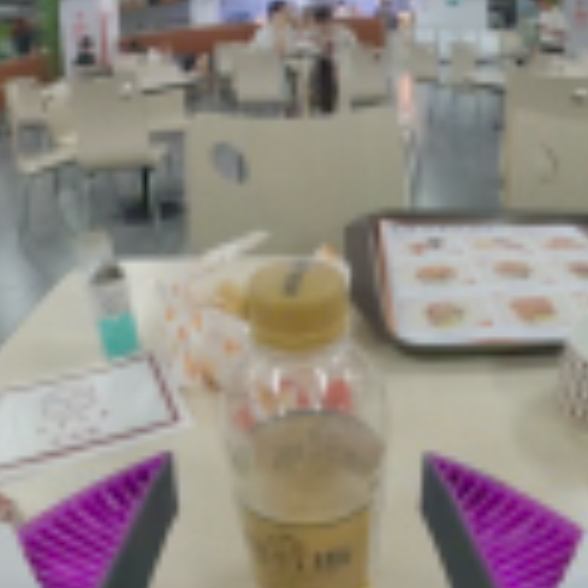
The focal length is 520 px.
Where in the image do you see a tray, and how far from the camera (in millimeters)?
[531,228], 605 millimeters

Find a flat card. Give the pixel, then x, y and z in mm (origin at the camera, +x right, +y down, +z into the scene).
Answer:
(74,412), at (-170, 93, 370)

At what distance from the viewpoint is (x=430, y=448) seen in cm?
32.6

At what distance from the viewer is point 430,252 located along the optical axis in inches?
22.37

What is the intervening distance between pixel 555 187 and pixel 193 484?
28.55 inches

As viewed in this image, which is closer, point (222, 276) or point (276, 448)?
point (276, 448)

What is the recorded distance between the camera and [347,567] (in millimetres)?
195

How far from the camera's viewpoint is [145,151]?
211.8 centimetres

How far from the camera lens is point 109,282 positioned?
40.5 cm

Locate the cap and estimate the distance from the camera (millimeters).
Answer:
(294, 311), 147 millimeters

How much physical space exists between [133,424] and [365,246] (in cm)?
30.5

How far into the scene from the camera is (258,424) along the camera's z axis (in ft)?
0.528

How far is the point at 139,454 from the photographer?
1.090 feet

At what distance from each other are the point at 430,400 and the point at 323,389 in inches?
9.23

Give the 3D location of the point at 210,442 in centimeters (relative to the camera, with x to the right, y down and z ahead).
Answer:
(-5.7, 10.2, 34.4)

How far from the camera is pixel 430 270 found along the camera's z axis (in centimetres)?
53.3

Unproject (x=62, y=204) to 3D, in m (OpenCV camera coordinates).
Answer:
(-1.609, -0.602, 3.311)

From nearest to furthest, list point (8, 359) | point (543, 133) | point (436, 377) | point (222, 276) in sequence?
point (436, 377), point (8, 359), point (222, 276), point (543, 133)

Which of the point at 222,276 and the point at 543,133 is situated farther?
the point at 543,133

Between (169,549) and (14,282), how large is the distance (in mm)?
2428
